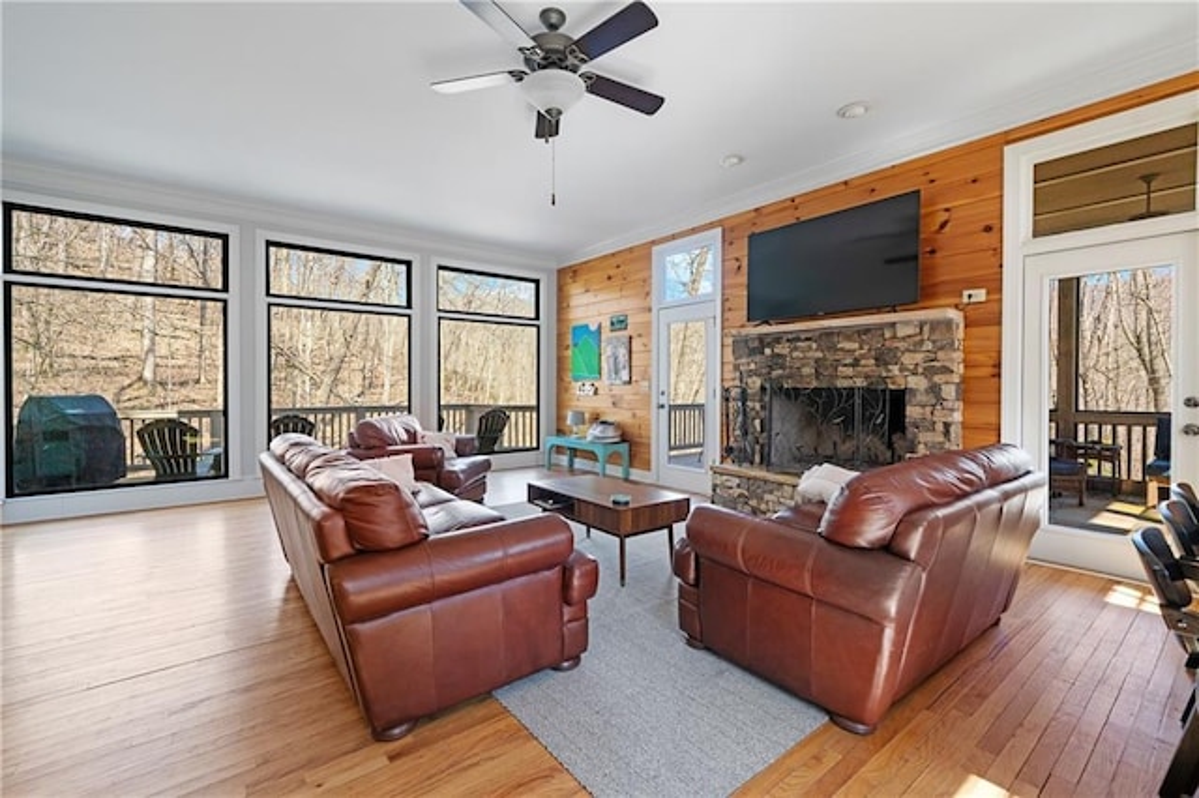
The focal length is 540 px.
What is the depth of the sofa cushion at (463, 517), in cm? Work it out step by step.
Opposite edges: (429, 530), (503, 515)
Actual size ≈ 38.1 cm
Size in pixels = √((503 − 429)² + (530 − 515)²) = 76 px
Depth = focal length × actual size ÷ size in pixels = 540 × 38.1 ÷ 76 = 270.7 cm
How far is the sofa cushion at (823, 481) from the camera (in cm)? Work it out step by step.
Opposite edges: (795, 496), (858, 472)
Actual size ≈ 32.6 cm
Size in pixels = √((858 − 795)² + (496 − 472)²) = 67 px
Depth = focal length × actual size ÷ size in pixels = 540 × 32.6 ÷ 67 = 262.7 cm
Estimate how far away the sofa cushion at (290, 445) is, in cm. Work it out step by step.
Opposite edges: (271, 454), (312, 437)
Actual size ≈ 24.9 cm
Size in pixels = √((312 − 271)² + (454 − 437)²) = 44 px
Depth = focal length × actual size ÷ size in pixels = 540 × 24.9 ÷ 44 = 305.6 cm
